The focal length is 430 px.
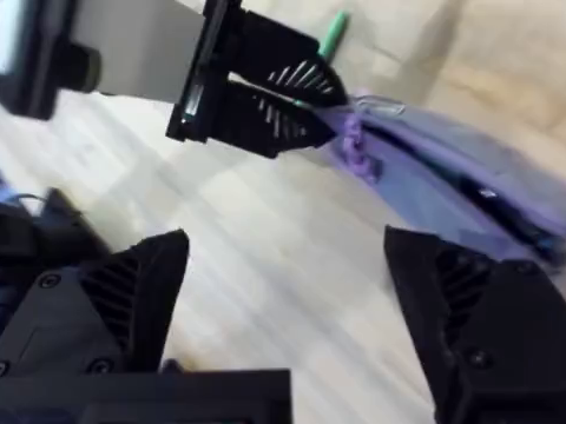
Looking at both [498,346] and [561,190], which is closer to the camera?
[498,346]

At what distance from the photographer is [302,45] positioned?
11.25 inches

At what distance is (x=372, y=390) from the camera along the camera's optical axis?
0.397m

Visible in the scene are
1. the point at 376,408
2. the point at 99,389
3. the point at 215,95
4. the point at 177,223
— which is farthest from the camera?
the point at 177,223

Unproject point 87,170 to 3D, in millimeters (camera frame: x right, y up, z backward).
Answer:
(-280, 60, -619)

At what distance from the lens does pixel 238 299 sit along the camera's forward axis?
0.475 metres

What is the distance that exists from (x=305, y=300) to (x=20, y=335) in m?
0.330

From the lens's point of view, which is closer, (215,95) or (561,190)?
(215,95)

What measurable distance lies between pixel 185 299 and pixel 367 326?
0.226m

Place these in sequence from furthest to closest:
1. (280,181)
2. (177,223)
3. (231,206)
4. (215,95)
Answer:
(177,223) > (231,206) > (280,181) > (215,95)

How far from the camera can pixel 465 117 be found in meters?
0.353

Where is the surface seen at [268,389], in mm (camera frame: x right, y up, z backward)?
(-3, -40, -98)

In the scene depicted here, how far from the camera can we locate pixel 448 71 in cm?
35.9

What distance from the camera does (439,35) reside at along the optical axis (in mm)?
363

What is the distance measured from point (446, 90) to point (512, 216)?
130 millimetres

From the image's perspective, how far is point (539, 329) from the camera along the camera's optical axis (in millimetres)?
113

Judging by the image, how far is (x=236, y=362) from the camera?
0.476 m

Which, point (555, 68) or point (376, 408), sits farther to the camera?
point (376, 408)

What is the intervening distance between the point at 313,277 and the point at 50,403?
1.121 feet

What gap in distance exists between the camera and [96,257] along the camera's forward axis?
589 mm

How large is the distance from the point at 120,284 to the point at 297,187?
301 mm

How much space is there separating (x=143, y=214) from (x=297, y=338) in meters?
0.260

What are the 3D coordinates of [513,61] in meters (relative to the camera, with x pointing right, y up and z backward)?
(0.180, 0.117, -0.334)
